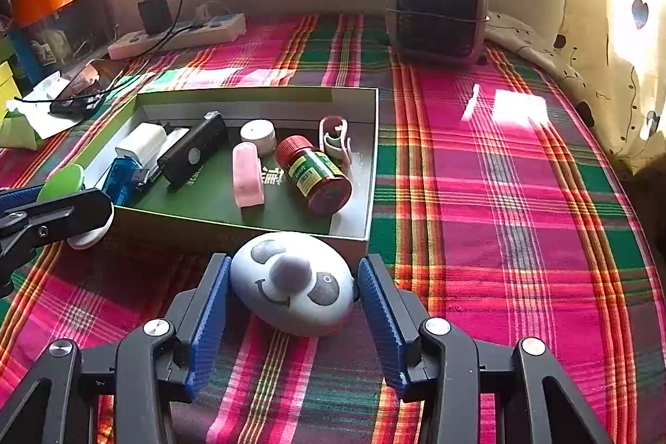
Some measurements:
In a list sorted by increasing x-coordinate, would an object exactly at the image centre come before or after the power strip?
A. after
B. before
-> A
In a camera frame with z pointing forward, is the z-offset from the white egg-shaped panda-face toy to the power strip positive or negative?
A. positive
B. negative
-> A
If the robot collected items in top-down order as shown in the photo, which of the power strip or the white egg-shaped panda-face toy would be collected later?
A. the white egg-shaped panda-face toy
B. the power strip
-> A
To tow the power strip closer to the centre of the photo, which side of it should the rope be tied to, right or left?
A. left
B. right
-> B
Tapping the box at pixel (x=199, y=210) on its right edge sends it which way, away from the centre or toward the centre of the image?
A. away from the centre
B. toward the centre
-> A
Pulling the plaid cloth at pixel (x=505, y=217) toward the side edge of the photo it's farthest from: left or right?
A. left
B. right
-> A
